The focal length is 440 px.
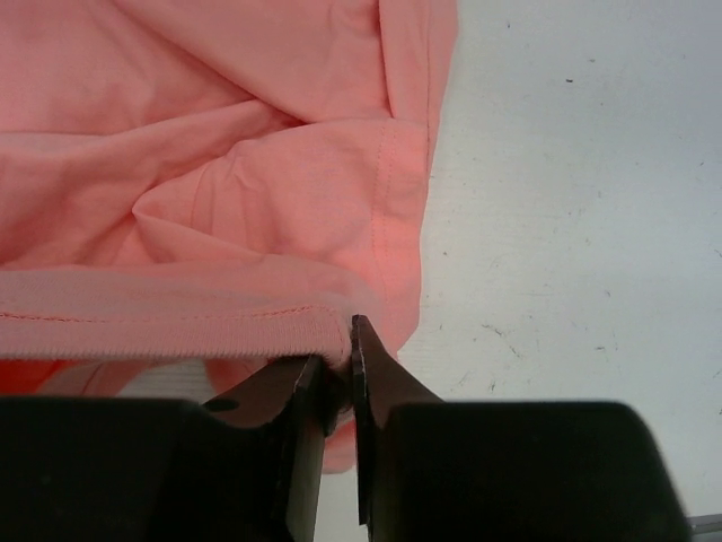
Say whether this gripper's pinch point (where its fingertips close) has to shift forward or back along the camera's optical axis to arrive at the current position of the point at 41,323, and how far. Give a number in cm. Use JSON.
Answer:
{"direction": "back", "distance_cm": 5.3}

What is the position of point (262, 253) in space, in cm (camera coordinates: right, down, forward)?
(-4.8, -1.2, 21.2)

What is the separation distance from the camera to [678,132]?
0.978 feet

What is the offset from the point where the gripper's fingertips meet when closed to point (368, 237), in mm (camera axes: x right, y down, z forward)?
(10, -38, 86)

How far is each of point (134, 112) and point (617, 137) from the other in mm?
286

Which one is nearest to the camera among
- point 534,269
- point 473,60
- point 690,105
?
point 473,60

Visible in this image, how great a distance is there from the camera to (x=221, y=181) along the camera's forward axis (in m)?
0.208

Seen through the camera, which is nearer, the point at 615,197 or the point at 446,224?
the point at 446,224

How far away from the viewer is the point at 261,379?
91 mm

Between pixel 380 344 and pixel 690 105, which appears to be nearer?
pixel 380 344

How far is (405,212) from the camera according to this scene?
236 mm

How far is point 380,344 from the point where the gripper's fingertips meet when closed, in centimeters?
3.5

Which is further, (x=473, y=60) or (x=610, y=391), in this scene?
(x=610, y=391)

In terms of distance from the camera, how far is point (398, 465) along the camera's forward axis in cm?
3.6

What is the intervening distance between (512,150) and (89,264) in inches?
9.45

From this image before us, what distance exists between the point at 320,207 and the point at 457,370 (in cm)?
13.2

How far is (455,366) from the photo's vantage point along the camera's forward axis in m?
0.270

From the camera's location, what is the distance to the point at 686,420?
1.061ft

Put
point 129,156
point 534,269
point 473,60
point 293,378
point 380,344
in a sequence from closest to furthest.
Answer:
point 293,378
point 380,344
point 129,156
point 473,60
point 534,269

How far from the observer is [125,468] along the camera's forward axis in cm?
3.1

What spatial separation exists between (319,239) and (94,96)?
121mm

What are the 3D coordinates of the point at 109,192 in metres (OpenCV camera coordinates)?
(-0.114, -0.039, 0.199)

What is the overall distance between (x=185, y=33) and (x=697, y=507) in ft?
1.516

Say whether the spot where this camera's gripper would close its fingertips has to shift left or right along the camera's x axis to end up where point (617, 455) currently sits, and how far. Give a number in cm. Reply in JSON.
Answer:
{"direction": "right", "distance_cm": 2.5}

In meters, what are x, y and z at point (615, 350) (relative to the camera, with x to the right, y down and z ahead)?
(0.174, 0.050, 0.300)

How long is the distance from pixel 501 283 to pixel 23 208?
249 mm

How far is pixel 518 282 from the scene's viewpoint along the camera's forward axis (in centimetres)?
27.6
